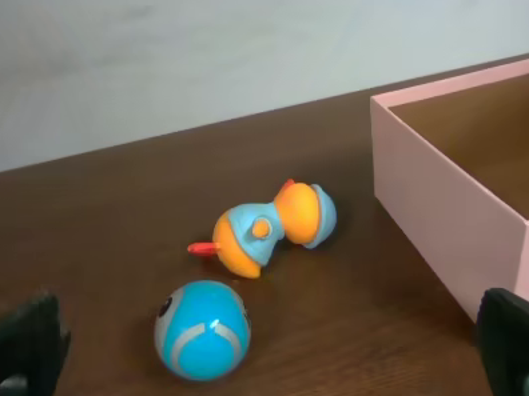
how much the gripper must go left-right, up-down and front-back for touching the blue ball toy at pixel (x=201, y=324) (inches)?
Approximately 1.6 in left, 4.8 in down and 4.4 in forward.
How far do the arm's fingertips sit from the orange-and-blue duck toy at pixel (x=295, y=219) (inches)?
9.9 in away.
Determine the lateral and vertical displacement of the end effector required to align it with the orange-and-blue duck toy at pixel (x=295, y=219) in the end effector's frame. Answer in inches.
The in-plane displacement from the gripper axis to the orange-and-blue duck toy at pixel (x=295, y=219) amounts to 0.7 in right and 4.8 in down.
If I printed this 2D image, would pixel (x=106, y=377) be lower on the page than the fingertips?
Yes.
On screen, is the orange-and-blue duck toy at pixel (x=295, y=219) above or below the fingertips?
The orange-and-blue duck toy at pixel (x=295, y=219) appears above the fingertips in the image.
